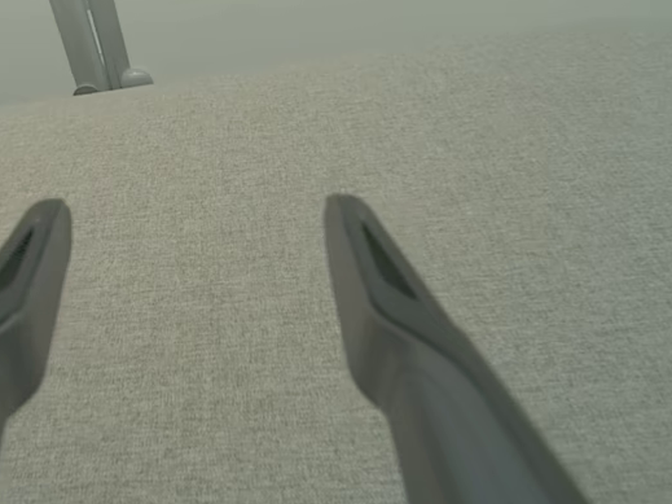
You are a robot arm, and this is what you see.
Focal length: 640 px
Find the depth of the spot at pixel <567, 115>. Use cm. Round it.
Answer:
Maybe 35 cm.
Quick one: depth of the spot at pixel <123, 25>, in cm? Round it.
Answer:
It's 62 cm away.
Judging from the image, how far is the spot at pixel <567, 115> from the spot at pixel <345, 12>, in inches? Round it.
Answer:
Estimated: 14 in.
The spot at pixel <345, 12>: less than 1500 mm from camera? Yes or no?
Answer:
Yes.
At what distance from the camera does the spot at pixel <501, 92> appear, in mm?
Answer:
The depth is 371 mm.
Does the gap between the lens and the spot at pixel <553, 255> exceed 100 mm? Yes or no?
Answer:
Yes.
